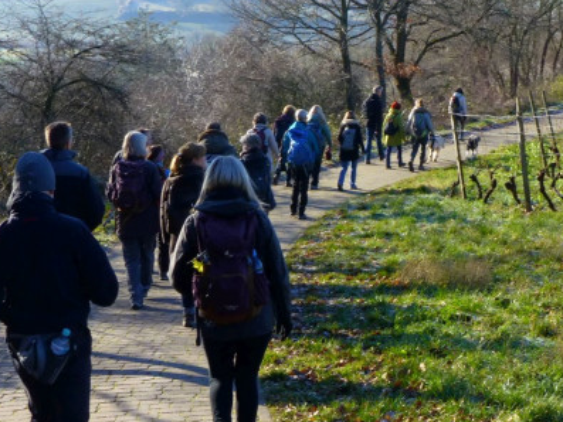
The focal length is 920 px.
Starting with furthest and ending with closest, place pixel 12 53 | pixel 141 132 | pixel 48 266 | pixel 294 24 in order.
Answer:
pixel 294 24 → pixel 12 53 → pixel 141 132 → pixel 48 266

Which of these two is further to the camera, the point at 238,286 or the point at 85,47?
the point at 85,47

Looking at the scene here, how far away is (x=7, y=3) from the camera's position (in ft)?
63.0

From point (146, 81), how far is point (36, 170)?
63.2 feet

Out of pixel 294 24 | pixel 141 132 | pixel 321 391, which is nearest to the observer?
pixel 321 391

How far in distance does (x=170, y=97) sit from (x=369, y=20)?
46.6 ft

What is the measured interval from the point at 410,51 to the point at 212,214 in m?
36.9

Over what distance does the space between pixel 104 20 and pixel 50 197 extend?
52.5ft

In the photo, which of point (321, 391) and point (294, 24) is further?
point (294, 24)

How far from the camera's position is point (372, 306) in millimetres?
10258

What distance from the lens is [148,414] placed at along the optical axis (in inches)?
293

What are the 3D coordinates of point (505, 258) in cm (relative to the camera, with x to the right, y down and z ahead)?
(290, 62, 1173)

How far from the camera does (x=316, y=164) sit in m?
18.6

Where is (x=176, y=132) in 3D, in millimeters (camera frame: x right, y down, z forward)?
(-2816, -2131, 25305)

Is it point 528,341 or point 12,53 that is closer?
point 528,341

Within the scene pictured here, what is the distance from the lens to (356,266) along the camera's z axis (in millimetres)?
12463

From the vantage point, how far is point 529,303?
933 cm

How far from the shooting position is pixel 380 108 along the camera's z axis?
23736 mm

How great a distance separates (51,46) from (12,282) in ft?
49.6

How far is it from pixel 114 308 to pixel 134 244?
96 cm

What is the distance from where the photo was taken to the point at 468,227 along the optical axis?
14.5 meters

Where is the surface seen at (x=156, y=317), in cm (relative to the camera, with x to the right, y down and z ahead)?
(-140, 121, 1058)

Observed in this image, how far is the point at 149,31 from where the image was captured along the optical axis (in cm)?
2168
